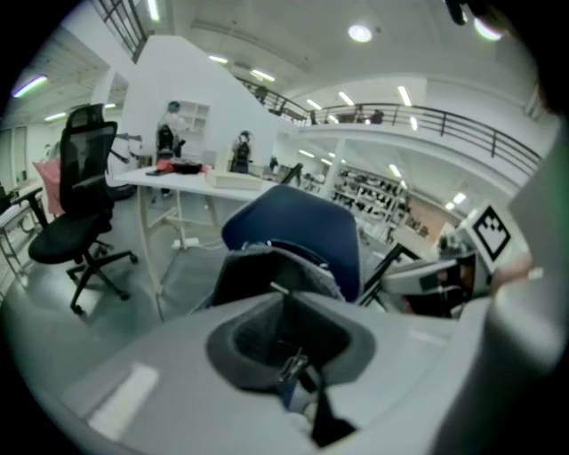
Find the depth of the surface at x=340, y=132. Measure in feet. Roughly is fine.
11 feet
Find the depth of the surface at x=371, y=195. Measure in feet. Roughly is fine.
11 feet
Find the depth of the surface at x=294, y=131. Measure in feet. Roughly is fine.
16 feet
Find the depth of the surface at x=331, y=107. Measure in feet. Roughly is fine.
12 feet
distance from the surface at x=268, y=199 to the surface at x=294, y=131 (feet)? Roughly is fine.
19 feet
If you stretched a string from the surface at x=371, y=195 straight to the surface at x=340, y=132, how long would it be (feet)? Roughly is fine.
7 feet
